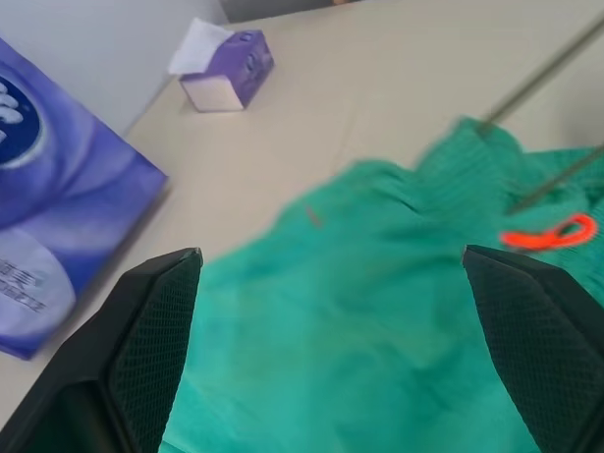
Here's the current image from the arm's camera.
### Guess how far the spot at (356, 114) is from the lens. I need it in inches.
18.5 inches

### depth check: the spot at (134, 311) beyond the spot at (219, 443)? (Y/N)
N

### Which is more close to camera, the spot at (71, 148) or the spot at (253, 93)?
The spot at (71, 148)

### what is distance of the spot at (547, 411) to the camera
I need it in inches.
2.8 inches

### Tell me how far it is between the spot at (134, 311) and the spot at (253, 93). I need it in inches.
22.2 inches

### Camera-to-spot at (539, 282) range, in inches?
2.8 inches

